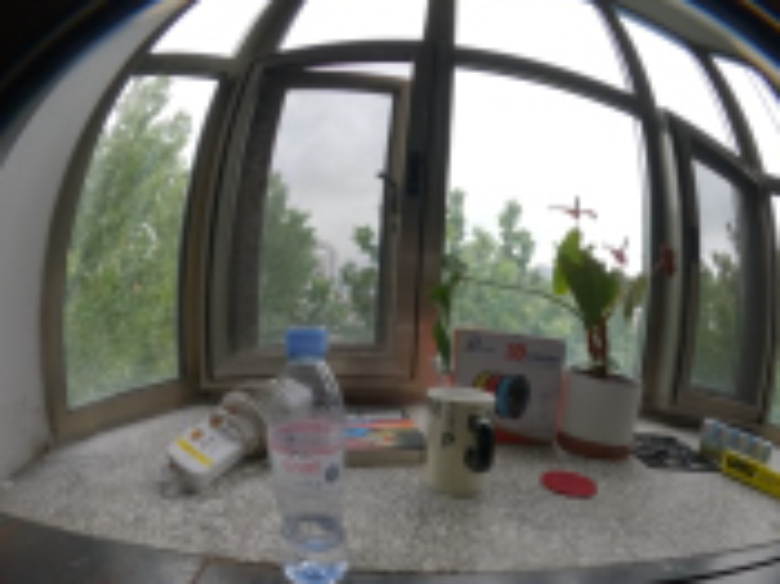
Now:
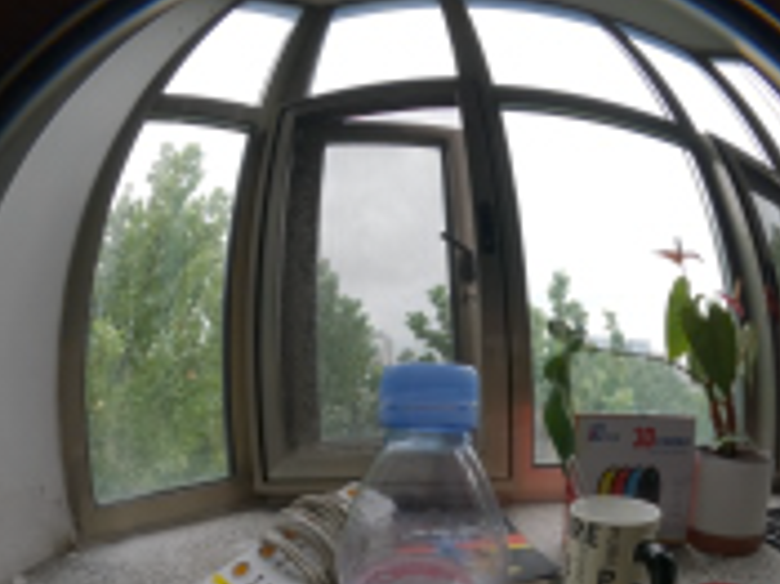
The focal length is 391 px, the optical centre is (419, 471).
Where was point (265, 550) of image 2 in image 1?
[214, 421]
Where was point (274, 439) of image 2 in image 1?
[218, 343]
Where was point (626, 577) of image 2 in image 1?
[463, 440]
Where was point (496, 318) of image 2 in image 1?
[412, 248]
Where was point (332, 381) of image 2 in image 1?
[270, 294]
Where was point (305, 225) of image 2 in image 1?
[259, 161]
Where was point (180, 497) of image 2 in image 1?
[137, 396]
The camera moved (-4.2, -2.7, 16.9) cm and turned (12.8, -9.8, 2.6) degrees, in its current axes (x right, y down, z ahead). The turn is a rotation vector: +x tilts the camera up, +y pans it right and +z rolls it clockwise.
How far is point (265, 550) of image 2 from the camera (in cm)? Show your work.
In image 1: (214, 421)
Lens distortion: too large to triangulate
Estimated depth ≈ 41.0 cm
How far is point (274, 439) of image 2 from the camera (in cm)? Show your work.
In image 1: (218, 343)
Lens distortion: too large to triangulate
Estimated depth ≈ 83.6 cm
